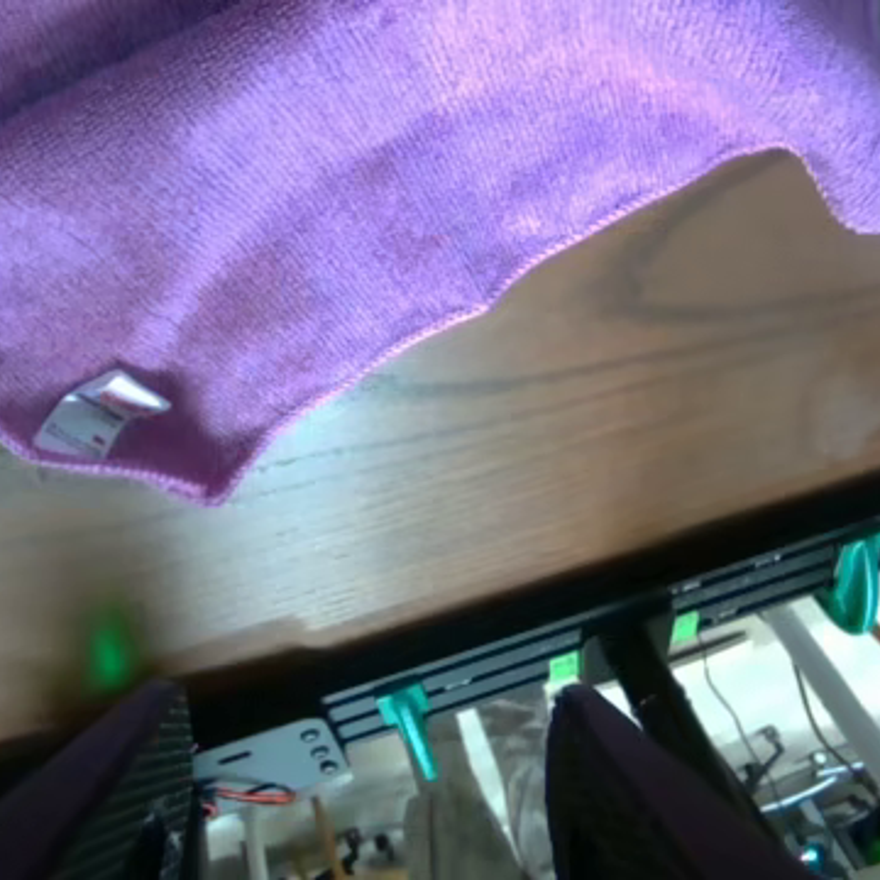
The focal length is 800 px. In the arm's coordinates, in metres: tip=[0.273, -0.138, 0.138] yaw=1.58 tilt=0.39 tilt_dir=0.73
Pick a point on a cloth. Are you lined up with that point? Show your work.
Cloth: at (199, 194)
Going straight down, the gripper lands at: (210, 207)
Gap right in the image ≈ -0.003 m
Gap up in the image ≈ 0.004 m
Image right, in the arm's axes = (cos(yaw), sin(yaw)) = (cos(1.58), sin(1.58)) = (-0.009, 1.000)
Image up, in the arm's axes = (-sin(yaw), cos(yaw)) = (-1.000, -0.009)
Move = gap right * image right + gap up * image up = -0.003 * (-0.009, 1.000) + 0.004 * (-1.000, -0.009) = (-0.004, -0.003) m
Goal = tip + move = (0.273, -0.138) + (-0.004, -0.003) = (0.269, -0.141) m
Distance to move = sqrt((-0.004)^2 + (-0.003)^2) = 0.005 m
Lined up (within 0.02 m)? 0.005 < 0.02, so yes
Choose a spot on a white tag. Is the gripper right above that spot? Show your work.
White tag: at (106, 402)
Going straight down, the gripper lands at: (210, 207)
Gap right in the image ≈ -0.037 m
Gap up in the image ≈ -0.059 m
Image right, in the arm's axes = (cos(yaw), sin(yaw)) = (cos(1.58), sin(1.58)) = (-0.009, 1.000)
Image up, in the arm's axes = (-sin(yaw), cos(yaw)) = (-1.000, -0.009)
Move = gap right * image right + gap up * image up = -0.037 * (-0.009, 1.000) + (-0.059) * (-1.000, -0.009) = (0.059, -0.036) m
Goal = tip + move = (0.273, -0.138) + (0.059, -0.036) = (0.332, -0.174) m
Distance to move = sqrt(0.059^2 + (-0.036)^2) = 0.069 m
Lined up (within 0.02 m)? 0.069 >= 0.02, so no
